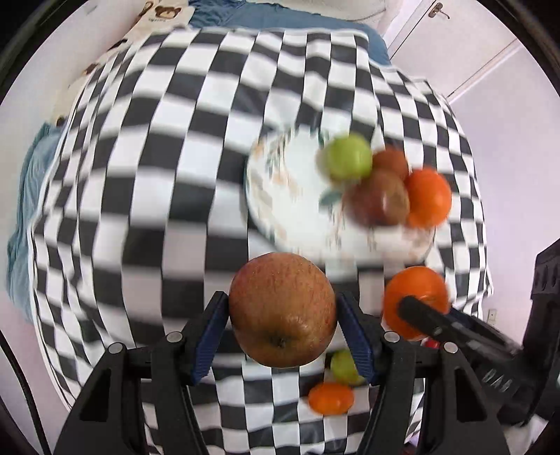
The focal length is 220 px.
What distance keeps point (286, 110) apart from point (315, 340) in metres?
0.23

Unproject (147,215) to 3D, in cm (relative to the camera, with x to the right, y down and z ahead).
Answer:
(-11.6, -2.0, 16.2)

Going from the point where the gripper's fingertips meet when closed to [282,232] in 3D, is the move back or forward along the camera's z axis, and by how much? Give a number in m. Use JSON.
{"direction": "forward", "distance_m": 0.075}

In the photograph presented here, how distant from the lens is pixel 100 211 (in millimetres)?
151

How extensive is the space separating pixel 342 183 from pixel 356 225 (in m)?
0.05

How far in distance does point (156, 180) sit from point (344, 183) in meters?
0.20

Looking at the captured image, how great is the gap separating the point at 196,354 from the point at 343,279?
0.17 m

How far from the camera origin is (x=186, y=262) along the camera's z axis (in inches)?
6.85

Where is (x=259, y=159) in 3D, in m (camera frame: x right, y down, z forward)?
(-0.021, -0.082, 0.212)

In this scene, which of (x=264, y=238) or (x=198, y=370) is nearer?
(x=198, y=370)

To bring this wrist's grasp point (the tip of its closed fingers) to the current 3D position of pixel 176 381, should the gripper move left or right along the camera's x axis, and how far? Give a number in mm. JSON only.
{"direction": "left", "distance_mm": 34}

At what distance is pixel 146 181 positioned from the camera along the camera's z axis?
160mm

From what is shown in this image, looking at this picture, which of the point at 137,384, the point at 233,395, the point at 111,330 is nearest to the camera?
the point at 137,384

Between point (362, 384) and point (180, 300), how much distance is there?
273mm

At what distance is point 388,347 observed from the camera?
68mm

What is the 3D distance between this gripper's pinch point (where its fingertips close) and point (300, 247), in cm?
8.1

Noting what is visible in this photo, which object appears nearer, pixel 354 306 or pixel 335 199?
pixel 354 306

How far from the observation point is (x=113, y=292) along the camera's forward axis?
15.1cm

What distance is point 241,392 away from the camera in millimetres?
225

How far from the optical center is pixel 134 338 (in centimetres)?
15.7

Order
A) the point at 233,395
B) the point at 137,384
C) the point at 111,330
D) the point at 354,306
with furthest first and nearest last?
the point at 233,395 > the point at 111,330 > the point at 354,306 > the point at 137,384

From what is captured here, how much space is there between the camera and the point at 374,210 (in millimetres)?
206

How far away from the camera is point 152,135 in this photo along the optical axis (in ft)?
0.53

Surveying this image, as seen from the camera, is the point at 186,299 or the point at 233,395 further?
the point at 233,395

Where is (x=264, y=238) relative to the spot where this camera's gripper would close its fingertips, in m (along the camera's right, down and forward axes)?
(-0.015, -0.034, 0.073)

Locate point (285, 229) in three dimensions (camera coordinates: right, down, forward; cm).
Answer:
(0.5, -0.8, 21.0)

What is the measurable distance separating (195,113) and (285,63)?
0.460ft
